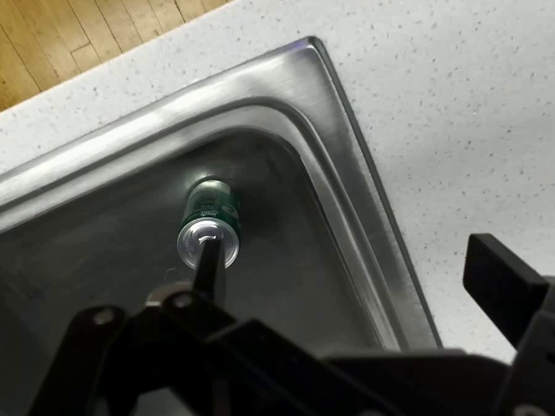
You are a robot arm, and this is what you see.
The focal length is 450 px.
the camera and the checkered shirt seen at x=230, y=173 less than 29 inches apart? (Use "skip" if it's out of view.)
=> skip
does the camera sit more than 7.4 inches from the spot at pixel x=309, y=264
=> Yes.
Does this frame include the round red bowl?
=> No.
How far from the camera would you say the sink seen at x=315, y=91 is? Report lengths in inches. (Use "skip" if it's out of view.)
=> 13.1
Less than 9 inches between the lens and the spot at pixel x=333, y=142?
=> No.
